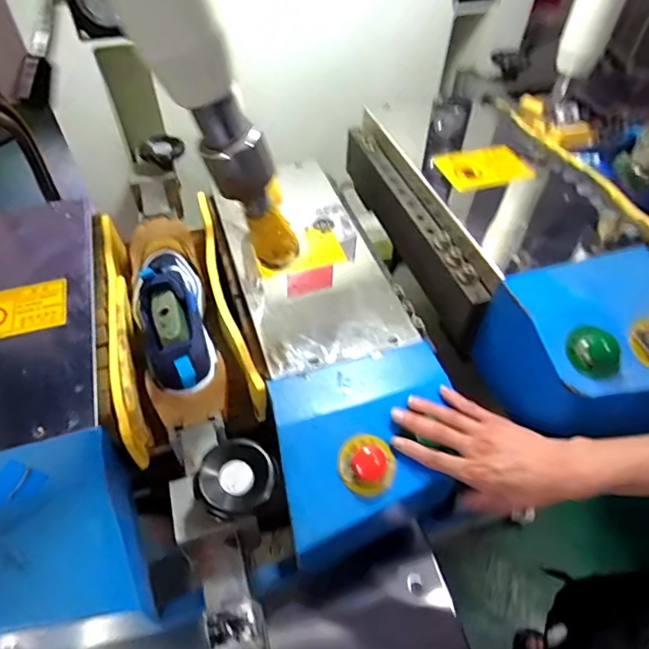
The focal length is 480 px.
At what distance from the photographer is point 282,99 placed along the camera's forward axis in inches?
43.41

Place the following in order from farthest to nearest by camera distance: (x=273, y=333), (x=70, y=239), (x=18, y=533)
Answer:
(x=70, y=239)
(x=273, y=333)
(x=18, y=533)

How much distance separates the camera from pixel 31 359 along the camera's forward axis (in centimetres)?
54.3

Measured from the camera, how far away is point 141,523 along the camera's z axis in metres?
0.606

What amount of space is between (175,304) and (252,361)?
0.390ft

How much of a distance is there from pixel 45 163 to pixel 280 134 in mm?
534

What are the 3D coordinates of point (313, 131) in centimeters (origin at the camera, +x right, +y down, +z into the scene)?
(-2.8, -49.5, 121.8)

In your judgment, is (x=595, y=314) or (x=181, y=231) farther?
(x=181, y=231)

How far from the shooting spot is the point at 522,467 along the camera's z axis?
449mm

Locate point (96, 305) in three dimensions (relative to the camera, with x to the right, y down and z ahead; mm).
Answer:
(-292, -24, 608)

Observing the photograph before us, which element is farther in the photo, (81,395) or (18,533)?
(81,395)

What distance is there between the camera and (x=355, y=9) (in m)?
0.886

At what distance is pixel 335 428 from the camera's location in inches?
19.80

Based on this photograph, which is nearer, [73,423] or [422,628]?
[73,423]

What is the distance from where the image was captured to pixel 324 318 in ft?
1.917

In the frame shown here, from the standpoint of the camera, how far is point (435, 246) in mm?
601

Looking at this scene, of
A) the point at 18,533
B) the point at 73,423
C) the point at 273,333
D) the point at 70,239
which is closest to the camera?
the point at 18,533

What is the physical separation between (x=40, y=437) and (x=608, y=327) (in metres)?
0.591

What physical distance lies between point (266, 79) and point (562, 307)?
816 millimetres

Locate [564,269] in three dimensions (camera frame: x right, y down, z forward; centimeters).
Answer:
(26.6, -6.1, 52.8)

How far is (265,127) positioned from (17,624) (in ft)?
3.456

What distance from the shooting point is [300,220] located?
1157mm

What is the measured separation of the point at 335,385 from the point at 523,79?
67.1 cm
